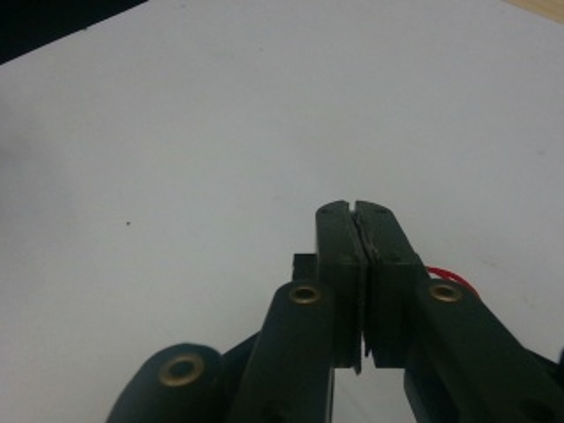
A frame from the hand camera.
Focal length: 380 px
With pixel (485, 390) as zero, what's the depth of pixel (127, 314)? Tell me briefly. It's 0.128 m deeper.
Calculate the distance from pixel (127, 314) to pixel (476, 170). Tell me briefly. approx 0.178 m
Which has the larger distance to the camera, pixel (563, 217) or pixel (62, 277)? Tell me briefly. I think pixel (62, 277).
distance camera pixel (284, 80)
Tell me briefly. 0.249 m or so.
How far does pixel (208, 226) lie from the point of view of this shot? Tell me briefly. About 0.193 m.
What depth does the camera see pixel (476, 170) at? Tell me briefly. Approximately 0.184 m.
